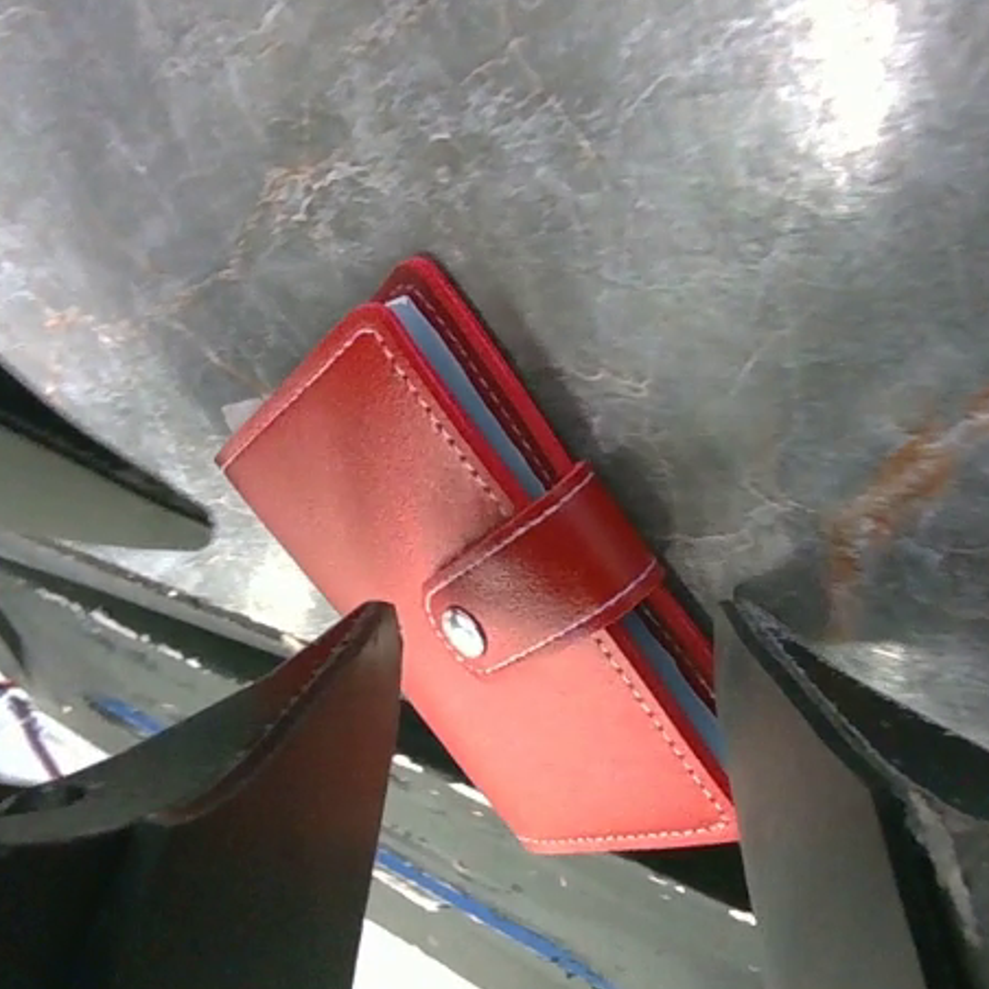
(1) Setting something down next to the red leather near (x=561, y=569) but not between the red leather and the wallet, which side of the red leather should it go, left or right?
1) left 2) right
Solution: 2
(2) If the image were flipped only top to bottom, which side of the red leather would the wallet be on, left or right?
1) right 2) left
Solution: 2
